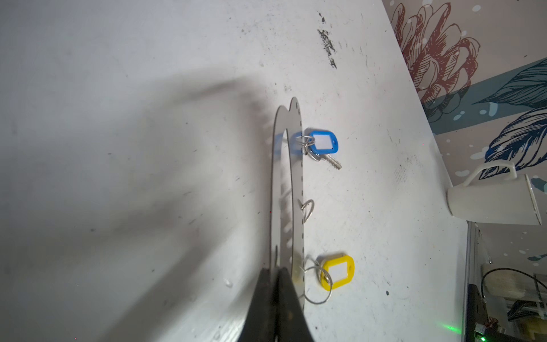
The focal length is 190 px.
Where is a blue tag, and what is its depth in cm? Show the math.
Position in the image: (325, 146)
Opposite edges: (323, 130), (323, 154)
Apparent span = 154 - 130 = 24 px
True span ≈ 2.4 cm
Distance = focal length × true span / apparent span = 190 × 2.4 / 24 = 19.0 cm
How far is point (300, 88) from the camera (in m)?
0.192
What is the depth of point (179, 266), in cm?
10.4
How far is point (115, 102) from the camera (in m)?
0.099
